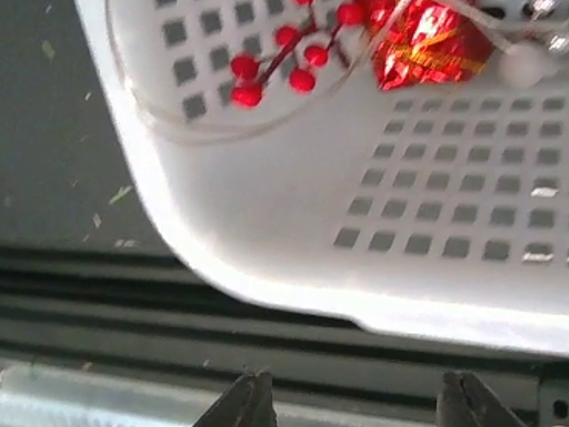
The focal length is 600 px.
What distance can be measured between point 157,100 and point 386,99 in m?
0.092

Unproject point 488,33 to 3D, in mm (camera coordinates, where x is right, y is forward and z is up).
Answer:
(66, 188, 59)

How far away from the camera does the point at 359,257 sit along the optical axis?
163mm

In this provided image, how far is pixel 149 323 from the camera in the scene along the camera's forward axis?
1.227 feet

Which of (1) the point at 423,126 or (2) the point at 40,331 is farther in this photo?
(2) the point at 40,331

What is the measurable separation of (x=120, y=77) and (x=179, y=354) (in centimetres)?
24.8

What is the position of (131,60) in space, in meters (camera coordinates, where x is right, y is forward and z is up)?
(-0.038, 0.154, 0.039)

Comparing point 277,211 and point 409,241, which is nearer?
point 409,241

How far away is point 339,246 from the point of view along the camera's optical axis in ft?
0.551

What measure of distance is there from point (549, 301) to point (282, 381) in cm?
23.3

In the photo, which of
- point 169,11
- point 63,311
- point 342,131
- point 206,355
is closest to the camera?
point 169,11

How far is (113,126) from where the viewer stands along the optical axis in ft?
1.020

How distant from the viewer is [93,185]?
0.338 m

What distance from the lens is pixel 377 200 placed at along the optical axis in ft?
0.588

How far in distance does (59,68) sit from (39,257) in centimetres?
13.6

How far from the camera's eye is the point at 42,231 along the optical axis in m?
0.375

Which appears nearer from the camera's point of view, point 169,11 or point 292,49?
point 169,11

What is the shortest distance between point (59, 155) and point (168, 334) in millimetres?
121

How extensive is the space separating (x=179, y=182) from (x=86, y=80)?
162 mm

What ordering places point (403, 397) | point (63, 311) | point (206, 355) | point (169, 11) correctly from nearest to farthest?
point (169, 11), point (403, 397), point (206, 355), point (63, 311)

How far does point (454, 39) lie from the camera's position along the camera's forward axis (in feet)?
0.583

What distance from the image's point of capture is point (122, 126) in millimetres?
163

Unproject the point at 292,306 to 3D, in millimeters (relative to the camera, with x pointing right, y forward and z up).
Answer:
(3, 168, -26)
